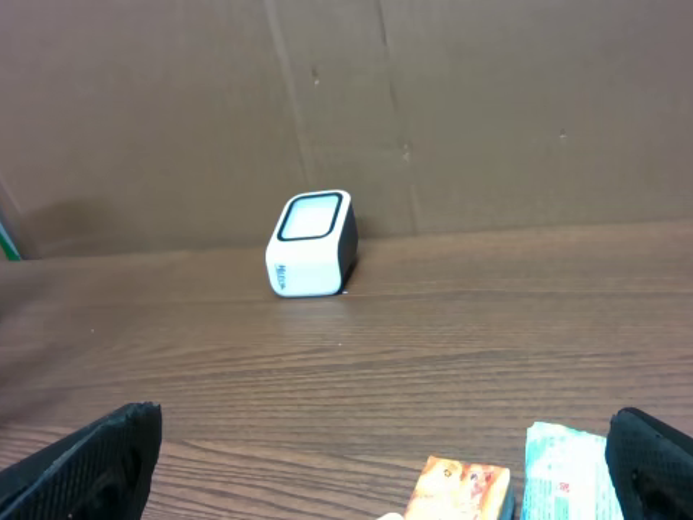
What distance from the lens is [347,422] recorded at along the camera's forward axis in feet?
1.180

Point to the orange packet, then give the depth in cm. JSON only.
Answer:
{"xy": [462, 487], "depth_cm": 25.6}

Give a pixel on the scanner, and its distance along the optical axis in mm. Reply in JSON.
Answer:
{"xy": [312, 241], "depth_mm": 539}

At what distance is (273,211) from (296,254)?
0.665 ft

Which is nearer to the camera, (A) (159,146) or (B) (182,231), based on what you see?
(A) (159,146)

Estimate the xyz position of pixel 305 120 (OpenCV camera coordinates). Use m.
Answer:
(-0.054, -0.188, 0.637)

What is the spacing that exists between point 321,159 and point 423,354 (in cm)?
34.5

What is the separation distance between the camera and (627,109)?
494 mm

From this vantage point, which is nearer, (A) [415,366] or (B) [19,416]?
(A) [415,366]

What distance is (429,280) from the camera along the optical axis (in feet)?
1.739

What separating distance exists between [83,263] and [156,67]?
383mm

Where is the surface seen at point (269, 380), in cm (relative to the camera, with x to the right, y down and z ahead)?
(-6.9, 10.9, 42.9)

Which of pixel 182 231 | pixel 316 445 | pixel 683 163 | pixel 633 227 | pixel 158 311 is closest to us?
pixel 316 445

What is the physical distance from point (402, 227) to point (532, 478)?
0.442 metres

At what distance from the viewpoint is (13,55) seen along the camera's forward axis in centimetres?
76.3

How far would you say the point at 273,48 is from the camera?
607 millimetres

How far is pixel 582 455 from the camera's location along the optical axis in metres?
0.250

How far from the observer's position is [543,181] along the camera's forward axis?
562mm

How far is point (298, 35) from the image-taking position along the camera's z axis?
588 millimetres
